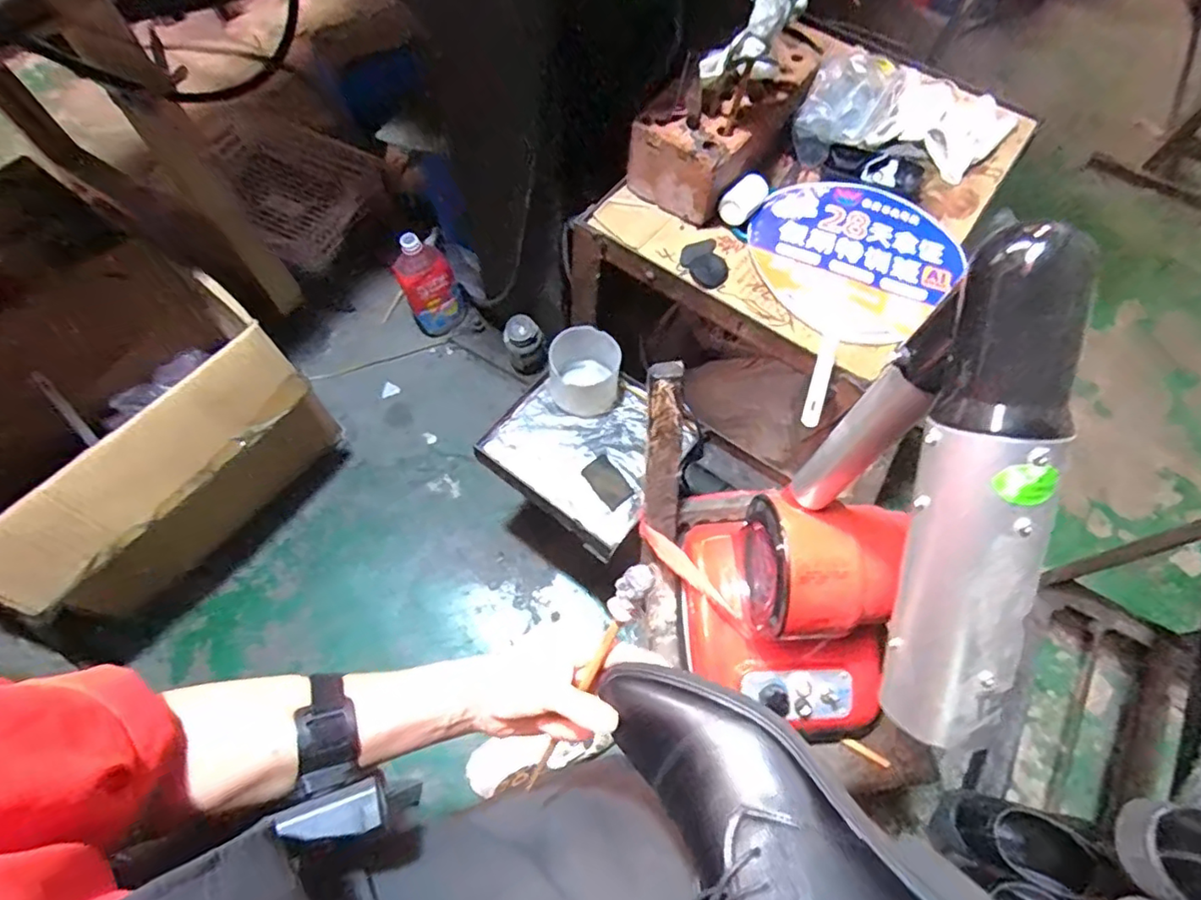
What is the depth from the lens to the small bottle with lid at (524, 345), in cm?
103.5
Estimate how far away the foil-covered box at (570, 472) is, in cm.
77.5
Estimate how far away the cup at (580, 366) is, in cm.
77.8
